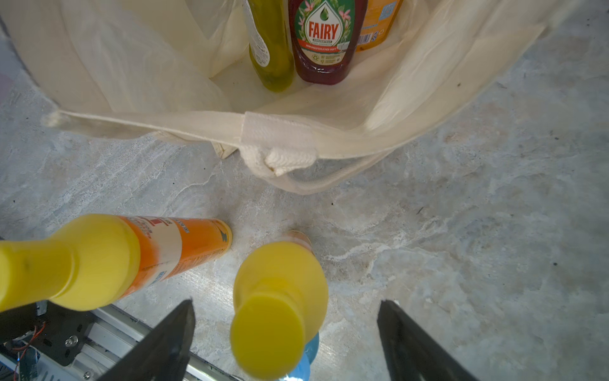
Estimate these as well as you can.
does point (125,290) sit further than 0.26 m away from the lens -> Nope.
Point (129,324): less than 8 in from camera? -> Nope.
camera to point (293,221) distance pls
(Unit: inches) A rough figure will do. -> 13 in.
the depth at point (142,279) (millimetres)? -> 146 mm.
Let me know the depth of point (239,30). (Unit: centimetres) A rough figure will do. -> 32 cm.
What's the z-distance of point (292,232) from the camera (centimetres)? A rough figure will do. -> 30 cm.
